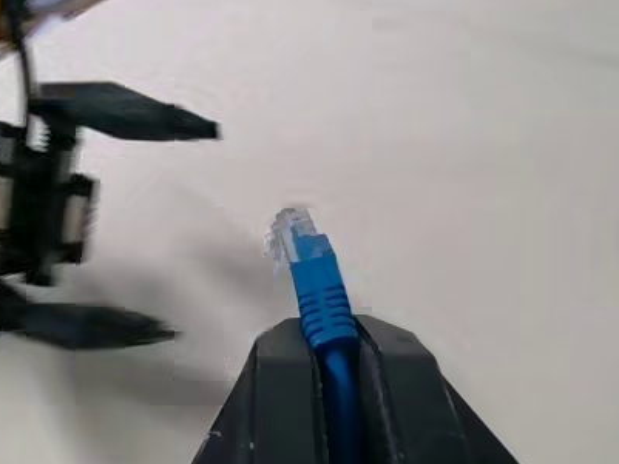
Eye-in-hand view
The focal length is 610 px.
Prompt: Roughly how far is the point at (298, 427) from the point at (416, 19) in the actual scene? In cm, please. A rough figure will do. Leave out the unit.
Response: 39

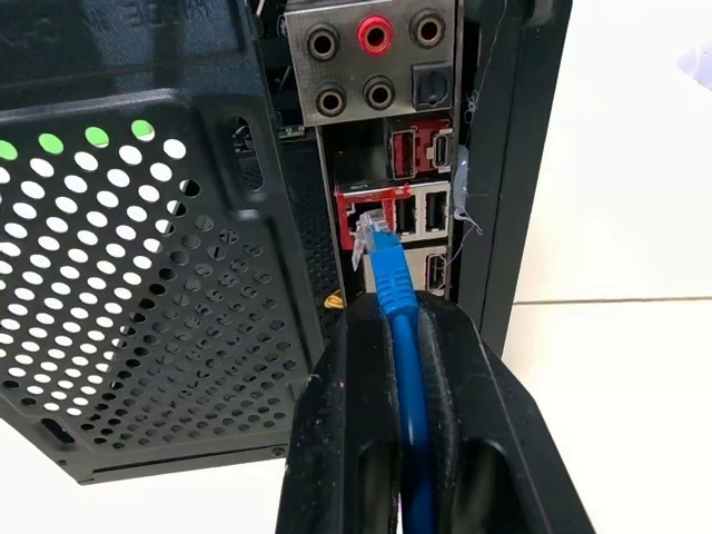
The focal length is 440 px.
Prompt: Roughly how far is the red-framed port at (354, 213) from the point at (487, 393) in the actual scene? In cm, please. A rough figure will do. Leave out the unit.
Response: 8

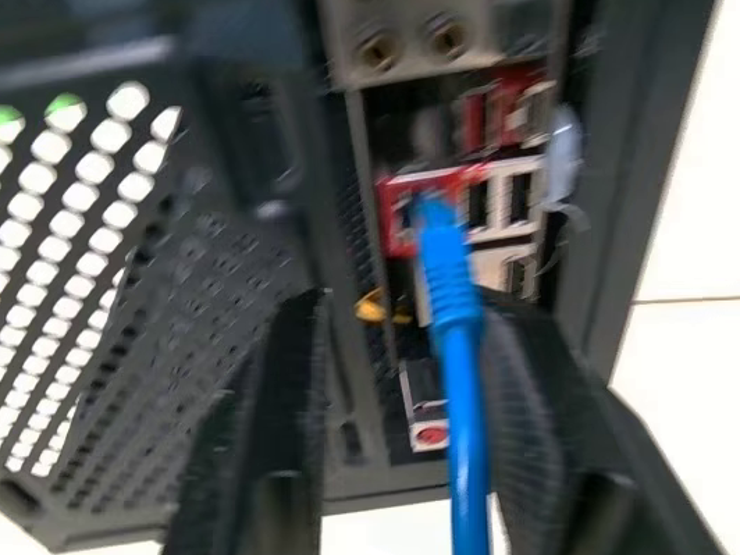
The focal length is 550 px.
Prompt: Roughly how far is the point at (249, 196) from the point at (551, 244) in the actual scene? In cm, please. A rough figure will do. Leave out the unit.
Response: 7

